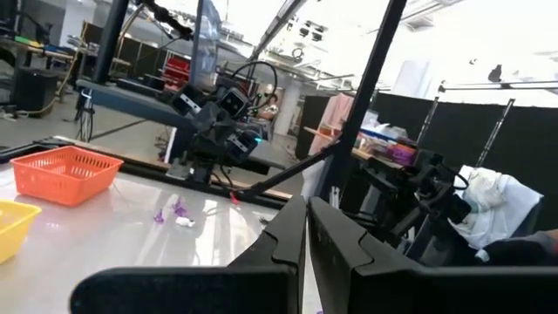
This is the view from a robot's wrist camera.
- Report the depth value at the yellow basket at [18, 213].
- Around 33.5 centimeters.
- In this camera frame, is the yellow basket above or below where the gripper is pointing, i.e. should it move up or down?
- That's a move down.
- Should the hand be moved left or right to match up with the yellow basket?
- Left.
